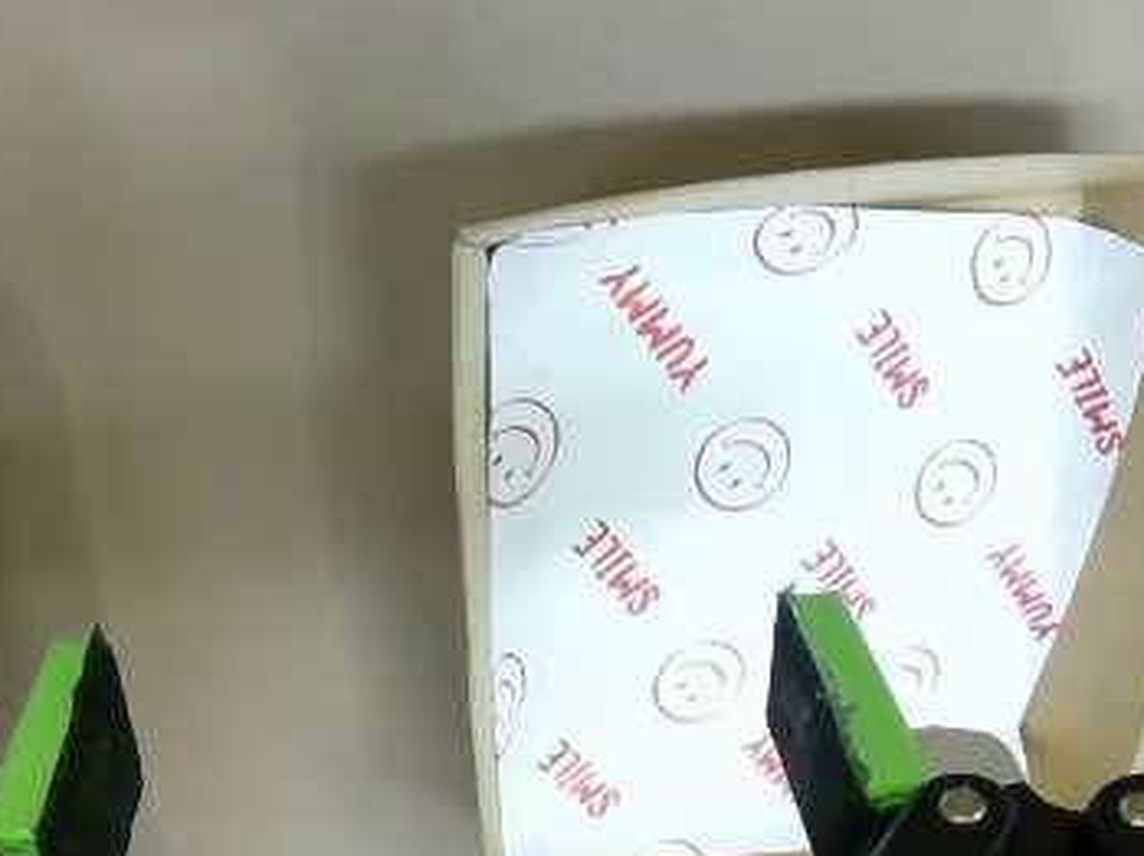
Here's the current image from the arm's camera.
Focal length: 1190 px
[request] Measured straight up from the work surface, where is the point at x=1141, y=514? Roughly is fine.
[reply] 2 cm
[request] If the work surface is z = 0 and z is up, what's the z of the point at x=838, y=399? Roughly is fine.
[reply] 0 cm
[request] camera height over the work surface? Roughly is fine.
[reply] 18 cm
